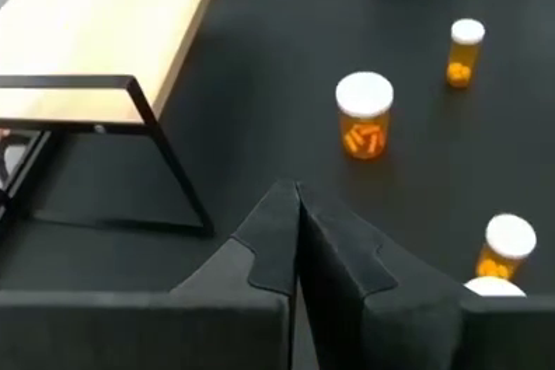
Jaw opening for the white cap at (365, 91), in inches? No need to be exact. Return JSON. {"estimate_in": 2}
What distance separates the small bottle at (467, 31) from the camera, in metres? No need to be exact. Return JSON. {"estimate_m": 0.40}
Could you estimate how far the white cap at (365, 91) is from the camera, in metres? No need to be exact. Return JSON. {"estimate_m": 0.37}
